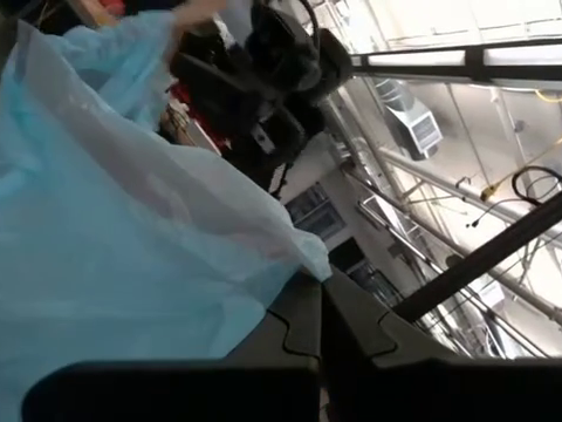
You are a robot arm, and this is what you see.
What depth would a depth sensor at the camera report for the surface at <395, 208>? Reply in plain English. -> It's roughly 4.87 meters from the lens.
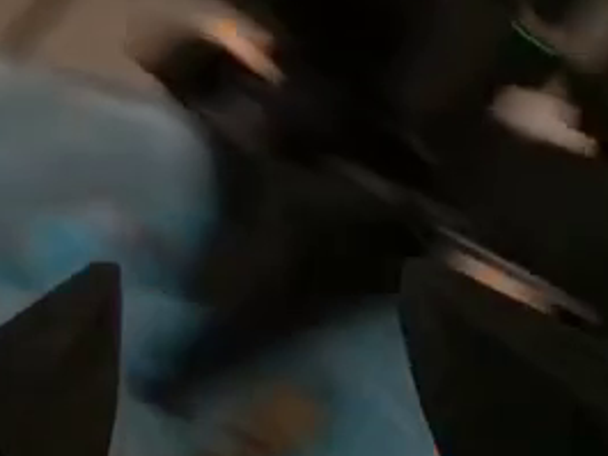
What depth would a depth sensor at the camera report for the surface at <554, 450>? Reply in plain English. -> It's roughly 0.08 meters from the lens.
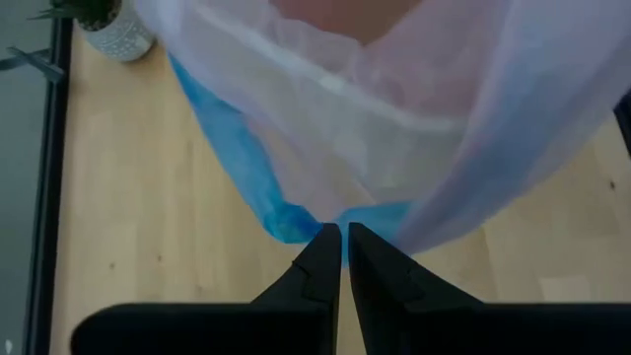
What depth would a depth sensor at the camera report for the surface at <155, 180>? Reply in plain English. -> It's roughly 0.44 meters from the lens.
